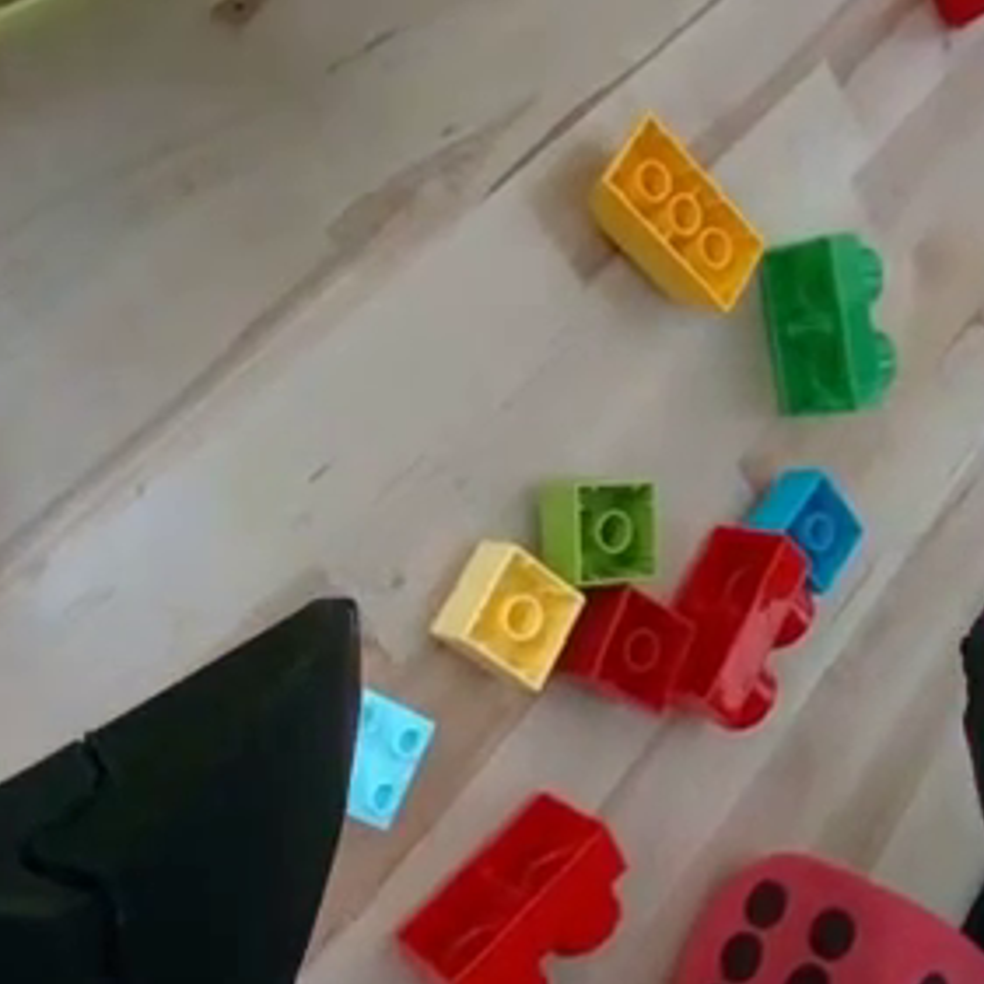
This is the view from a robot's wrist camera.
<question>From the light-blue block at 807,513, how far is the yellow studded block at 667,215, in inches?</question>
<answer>4.7 inches</answer>
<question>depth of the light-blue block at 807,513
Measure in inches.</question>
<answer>16.0 inches</answer>
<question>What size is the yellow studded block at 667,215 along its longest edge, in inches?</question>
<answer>2.5 inches</answer>
